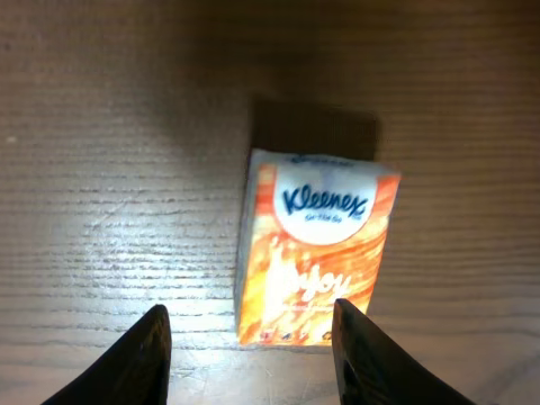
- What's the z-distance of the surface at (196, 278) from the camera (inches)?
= 6.3
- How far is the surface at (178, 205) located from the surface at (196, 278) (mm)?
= 35
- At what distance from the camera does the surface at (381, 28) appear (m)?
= 0.142
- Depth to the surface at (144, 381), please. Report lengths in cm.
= 7.2
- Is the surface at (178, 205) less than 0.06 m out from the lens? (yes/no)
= No
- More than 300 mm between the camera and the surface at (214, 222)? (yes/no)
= No
